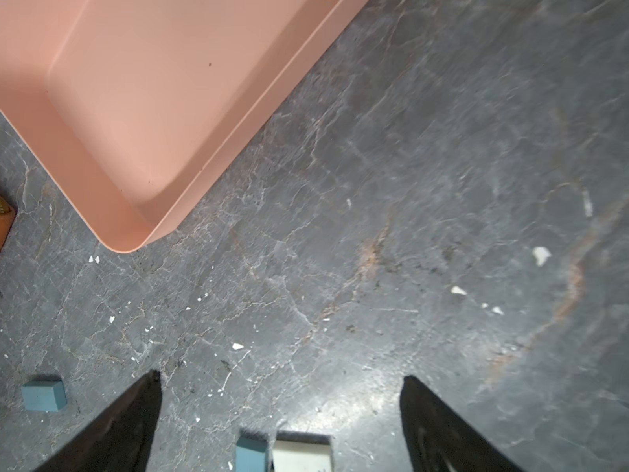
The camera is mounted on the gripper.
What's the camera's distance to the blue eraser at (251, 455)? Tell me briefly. About 209 mm from the camera.
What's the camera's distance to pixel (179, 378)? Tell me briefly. About 218 mm from the camera.
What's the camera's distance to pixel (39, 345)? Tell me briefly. About 236 mm from the camera.
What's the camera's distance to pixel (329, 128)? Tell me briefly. About 189 mm from the camera.
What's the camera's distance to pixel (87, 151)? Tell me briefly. About 208 mm from the camera.
